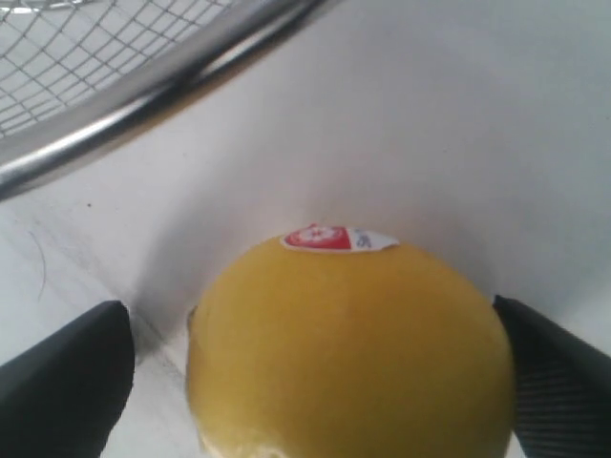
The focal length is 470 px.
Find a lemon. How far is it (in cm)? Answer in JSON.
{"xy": [372, 353], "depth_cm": 7.6}
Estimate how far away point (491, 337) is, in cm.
8.4
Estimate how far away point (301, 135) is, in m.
0.13
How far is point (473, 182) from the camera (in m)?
0.13
